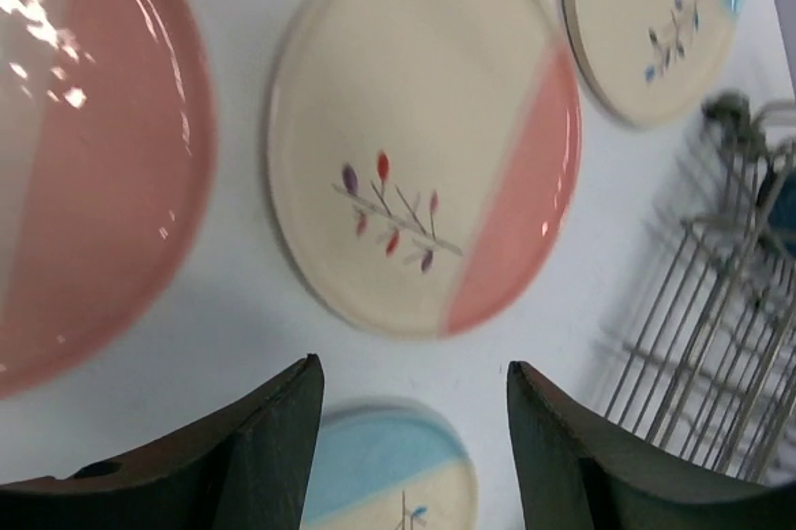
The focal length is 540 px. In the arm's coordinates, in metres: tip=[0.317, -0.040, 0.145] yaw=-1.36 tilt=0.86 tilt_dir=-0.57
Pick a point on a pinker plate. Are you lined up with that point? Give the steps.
Pinker plate: at (83, 180)
Spot straight below the gripper: (242, 272)
Offset right in the image ≈ -0.058 m
Offset up in the image ≈ 0.046 m
Image right, in the arm's axes = (cos(yaw), sin(yaw)) = (cos(-1.36), sin(-1.36)) = (0.209, -0.978)
Image up, in the arm's axes = (-sin(yaw), cos(yaw)) = (0.978, 0.209)
Move = offset right × image right + offset up × image up = -0.058 × (0.209, -0.978) + 0.046 × (0.978, 0.209) = (0.033, 0.066) m
Goal = tip + move = (0.317, -0.040) + (0.033, 0.066) = (0.350, 0.026) m
Length of the move = √(0.033² + 0.066²) = 0.074 m
Lined up (within 0.02 m)? 0.074 ≥ 0.02, so no
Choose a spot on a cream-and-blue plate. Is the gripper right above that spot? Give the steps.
Cream-and-blue plate: at (389, 506)
Spot straight below the gripper: (242, 272)
Offset right in the image ≈ 0.075 m
Offset up in the image ≈ -0.163 m
Image right, in the arm's axes = (cos(yaw), sin(yaw)) = (cos(-1.36), sin(-1.36)) = (0.209, -0.978)
Image up, in the arm's axes = (-sin(yaw), cos(yaw)) = (0.978, 0.209)
Move = offset right × image right + offset up × image up = 0.075 × (0.209, -0.978) + (-0.163) × (0.978, 0.209) = (-0.144, -0.107) m
Goal = tip + move = (0.317, -0.040) + (-0.144, -0.107) = (0.173, -0.147) m
Length of the move = √((-0.144)² + (-0.107)²) = 0.179 m
Lined up (within 0.02 m)? 0.179 ≥ 0.02, so no
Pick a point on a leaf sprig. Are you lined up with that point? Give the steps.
Leaf sprig: at (397, 222)
Spot straight below the gripper: (242, 272)
Offset right in the image ≈ 0.081 m
Offset up in the image ≈ 0.017 m
Image right, in the arm's axes = (cos(yaw), sin(yaw)) = (cos(-1.36), sin(-1.36)) = (0.209, -0.978)
Image up, in the arm's axes = (-sin(yaw), cos(yaw)) = (0.978, 0.209)
Move = offset right × image right + offset up × image up = 0.081 × (0.209, -0.978) + 0.017 × (0.978, 0.209) = (0.034, -0.076) m
Goal = tip + move = (0.317, -0.040) + (0.034, -0.076) = (0.351, -0.116) m
Length of the move = √(0.034² + (-0.076)²) = 0.083 m
Lined up (within 0.02 m)? 0.083 ≥ 0.02, so no
